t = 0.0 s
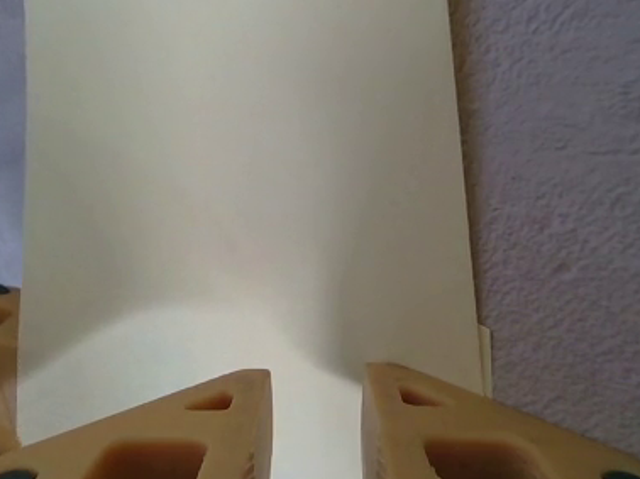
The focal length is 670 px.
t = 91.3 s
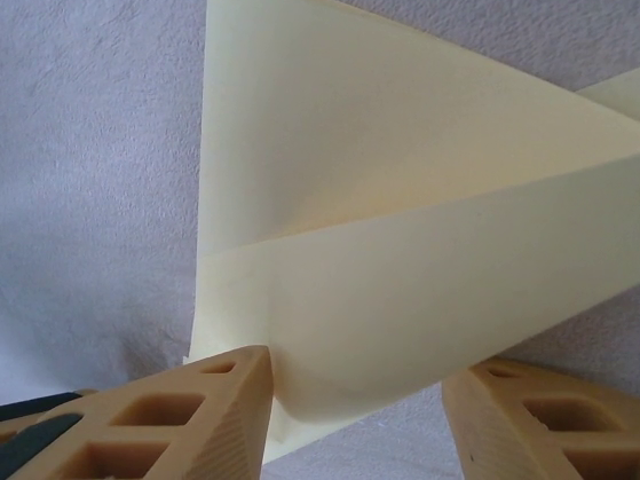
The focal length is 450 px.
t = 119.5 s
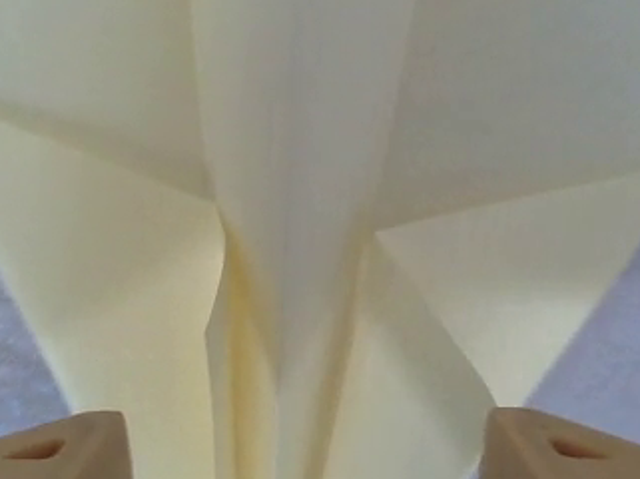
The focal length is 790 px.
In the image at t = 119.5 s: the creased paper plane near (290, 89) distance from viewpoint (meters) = 0.148
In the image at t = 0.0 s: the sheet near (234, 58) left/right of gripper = left
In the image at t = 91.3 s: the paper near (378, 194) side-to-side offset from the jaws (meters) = right by 0.002
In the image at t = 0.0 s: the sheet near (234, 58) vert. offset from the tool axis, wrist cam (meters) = up by 0.043
